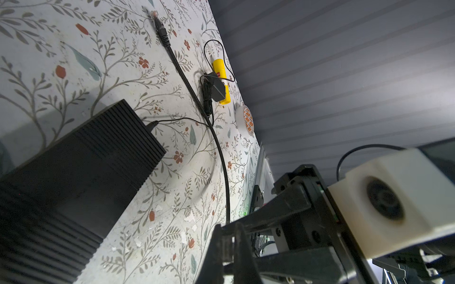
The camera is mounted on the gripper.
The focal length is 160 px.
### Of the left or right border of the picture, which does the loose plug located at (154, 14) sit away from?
right

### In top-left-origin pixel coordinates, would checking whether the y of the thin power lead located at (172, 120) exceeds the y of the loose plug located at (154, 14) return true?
yes

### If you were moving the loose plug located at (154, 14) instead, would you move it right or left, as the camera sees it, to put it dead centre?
right

